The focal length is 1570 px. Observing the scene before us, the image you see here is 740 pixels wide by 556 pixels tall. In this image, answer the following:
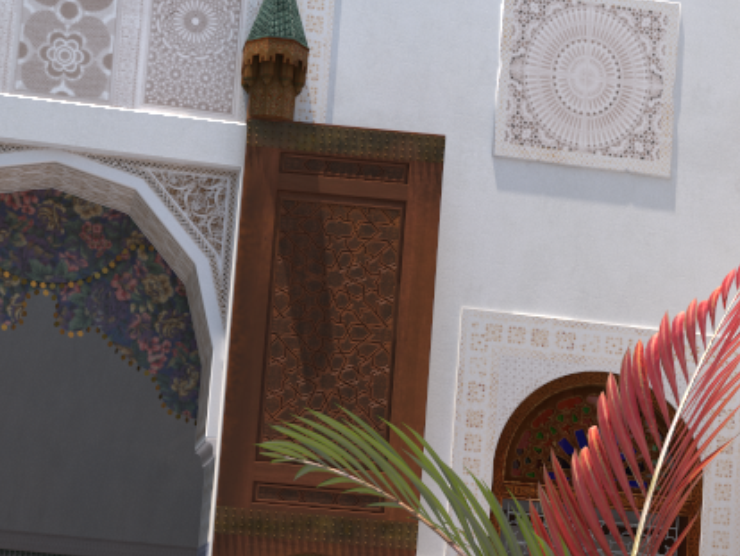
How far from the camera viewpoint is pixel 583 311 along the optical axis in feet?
15.8

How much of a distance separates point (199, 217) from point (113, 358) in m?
2.76

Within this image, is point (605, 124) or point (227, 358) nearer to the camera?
point (227, 358)

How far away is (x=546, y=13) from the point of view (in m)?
4.99

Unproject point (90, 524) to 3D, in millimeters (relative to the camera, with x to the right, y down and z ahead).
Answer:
(-1275, 1118, 7025)

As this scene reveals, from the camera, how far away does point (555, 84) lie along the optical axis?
495 cm

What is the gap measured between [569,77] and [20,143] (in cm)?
166

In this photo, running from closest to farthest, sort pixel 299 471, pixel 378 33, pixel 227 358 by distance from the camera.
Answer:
pixel 299 471 → pixel 227 358 → pixel 378 33

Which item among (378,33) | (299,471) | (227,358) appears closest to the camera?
(299,471)

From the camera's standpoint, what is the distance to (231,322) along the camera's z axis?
448 cm

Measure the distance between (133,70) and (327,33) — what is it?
597 millimetres

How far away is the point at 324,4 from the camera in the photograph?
484cm

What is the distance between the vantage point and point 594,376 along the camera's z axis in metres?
4.77

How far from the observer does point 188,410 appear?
4745 millimetres

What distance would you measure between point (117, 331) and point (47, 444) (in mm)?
2492

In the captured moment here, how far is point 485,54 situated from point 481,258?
2.05ft

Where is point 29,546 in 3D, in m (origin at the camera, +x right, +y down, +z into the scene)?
(-1.54, 1.21, 6.94)

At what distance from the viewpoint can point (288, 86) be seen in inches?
184

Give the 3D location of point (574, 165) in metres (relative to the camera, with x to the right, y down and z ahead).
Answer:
(0.60, -0.32, 4.90)

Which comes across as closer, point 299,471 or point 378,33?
point 299,471

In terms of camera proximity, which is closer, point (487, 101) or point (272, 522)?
point (272, 522)

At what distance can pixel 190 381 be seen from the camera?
4768mm

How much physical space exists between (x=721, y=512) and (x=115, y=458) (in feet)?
10.6
